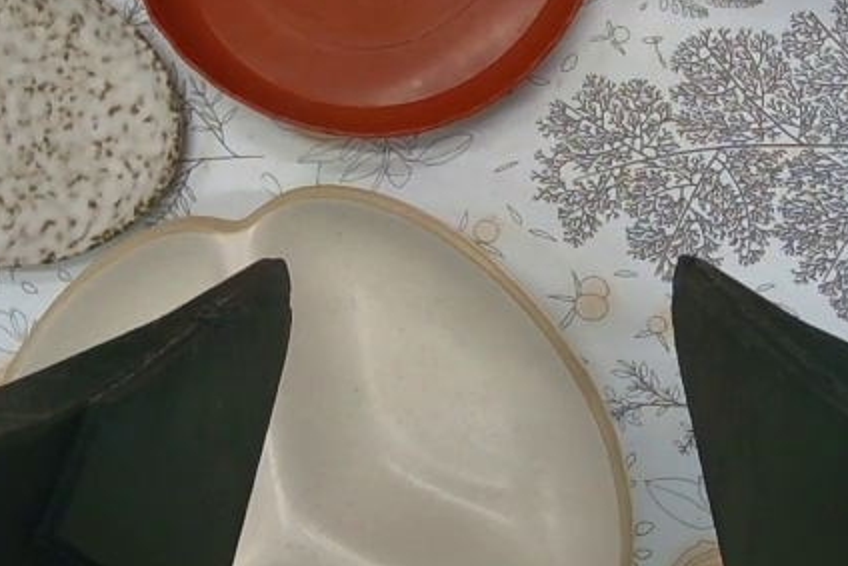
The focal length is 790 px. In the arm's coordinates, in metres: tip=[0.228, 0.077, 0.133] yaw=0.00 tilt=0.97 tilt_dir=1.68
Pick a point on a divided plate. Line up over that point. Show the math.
Divided plate: at (427, 389)
Going straight down, the gripper lands at: (542, 265)
Gap right in the picture ~ -0.037 m
Gap up in the picture ~ -0.040 m
Picture right, in the arm's axes = (cos(yaw), sin(yaw)) = (cos(0.00), sin(0.00)) = (1.000, 0.000)
Picture up, in the arm's axes = (-sin(yaw), cos(yaw)) = (0.000, 1.000)
Move = gap right * picture right + gap up * picture up = -0.037 * (1.000, 0.000) + (-0.040) * (0.000, 1.000) = (-0.037, -0.040) m
Goal = tip + move = (0.228, 0.077) + (-0.037, -0.040) = (0.191, 0.037) m
Distance to move = sqrt((-0.037)**2 + (-0.040)**2) = 0.054 m
Lined up before the move (within 0.02 m)? 0.054 >= 0.02, so no
